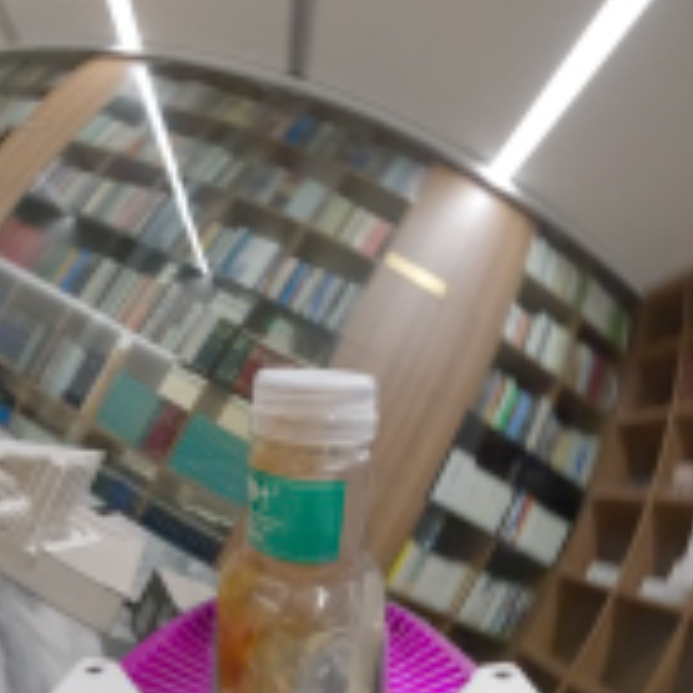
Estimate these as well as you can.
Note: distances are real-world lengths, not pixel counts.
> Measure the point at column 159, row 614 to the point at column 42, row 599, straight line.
It comes to 0.27 m.
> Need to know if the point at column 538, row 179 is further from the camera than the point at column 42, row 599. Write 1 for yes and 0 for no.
1
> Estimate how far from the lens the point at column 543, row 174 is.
2.51 m, roughly.
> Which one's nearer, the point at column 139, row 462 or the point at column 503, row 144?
The closer one is the point at column 139, row 462.
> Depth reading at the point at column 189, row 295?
It's 2.18 m away.
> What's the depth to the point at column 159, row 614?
Estimated at 0.41 m.
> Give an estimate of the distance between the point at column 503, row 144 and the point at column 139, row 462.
My estimate is 2.81 m.
